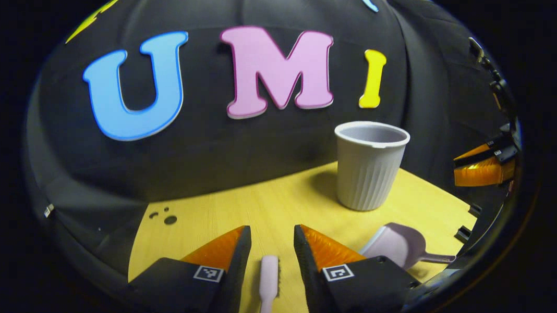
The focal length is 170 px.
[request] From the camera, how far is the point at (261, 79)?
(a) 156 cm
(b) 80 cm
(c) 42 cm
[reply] c
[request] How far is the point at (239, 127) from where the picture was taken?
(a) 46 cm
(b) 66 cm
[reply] a
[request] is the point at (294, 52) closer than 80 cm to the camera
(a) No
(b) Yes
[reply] b
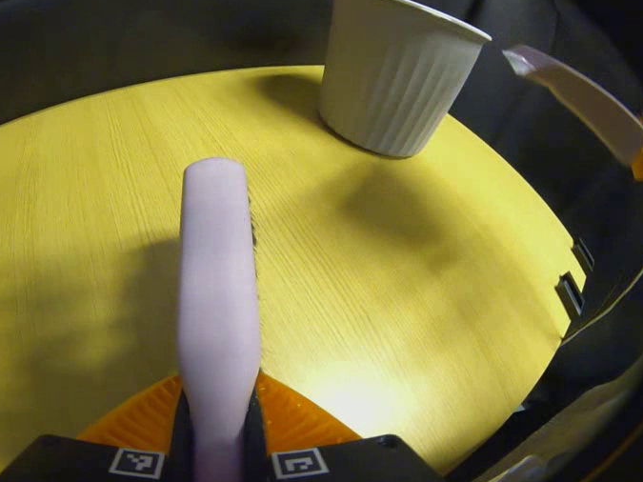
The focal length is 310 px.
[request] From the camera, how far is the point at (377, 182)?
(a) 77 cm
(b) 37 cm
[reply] b
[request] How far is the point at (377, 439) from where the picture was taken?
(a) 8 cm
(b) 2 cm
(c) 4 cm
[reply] a
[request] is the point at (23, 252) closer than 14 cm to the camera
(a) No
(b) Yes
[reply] a
